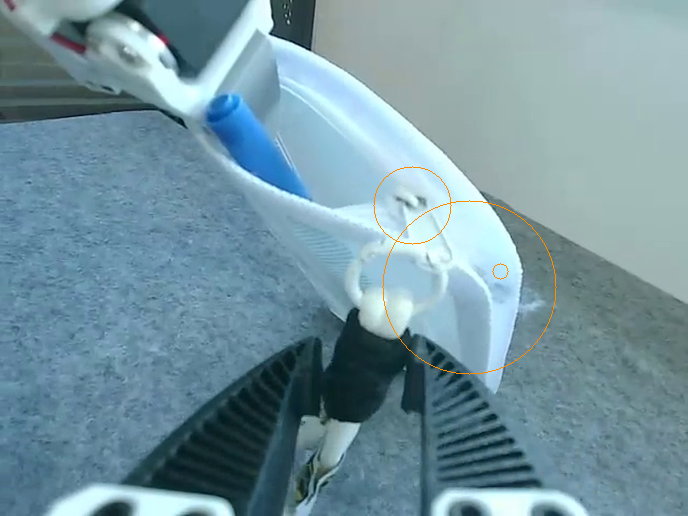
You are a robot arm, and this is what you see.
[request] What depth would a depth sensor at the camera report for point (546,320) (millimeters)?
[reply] 379 millimeters
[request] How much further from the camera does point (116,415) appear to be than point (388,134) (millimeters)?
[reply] 111 millimeters
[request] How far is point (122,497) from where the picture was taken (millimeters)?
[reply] 70 millimeters
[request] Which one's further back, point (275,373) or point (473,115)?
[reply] point (473,115)
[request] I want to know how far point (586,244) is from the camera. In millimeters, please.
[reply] 493 millimeters
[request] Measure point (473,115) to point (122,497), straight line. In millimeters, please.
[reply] 552 millimeters
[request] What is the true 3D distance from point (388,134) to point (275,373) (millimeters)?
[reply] 72 millimeters
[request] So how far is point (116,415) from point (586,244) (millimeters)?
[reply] 442 millimeters
